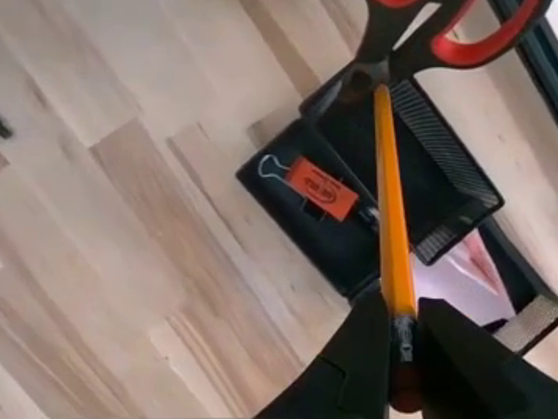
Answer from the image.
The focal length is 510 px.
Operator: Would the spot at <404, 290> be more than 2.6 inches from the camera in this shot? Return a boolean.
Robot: True
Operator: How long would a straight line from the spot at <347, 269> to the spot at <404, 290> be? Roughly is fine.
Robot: Roughly 25 centimeters.
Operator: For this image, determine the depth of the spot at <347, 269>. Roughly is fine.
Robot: Roughly 35 centimeters.
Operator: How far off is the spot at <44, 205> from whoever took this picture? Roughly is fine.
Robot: Roughly 35 centimeters.
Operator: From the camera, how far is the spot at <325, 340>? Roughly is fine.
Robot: Roughly 36 centimeters.
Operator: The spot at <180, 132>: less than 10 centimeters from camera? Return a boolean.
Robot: False
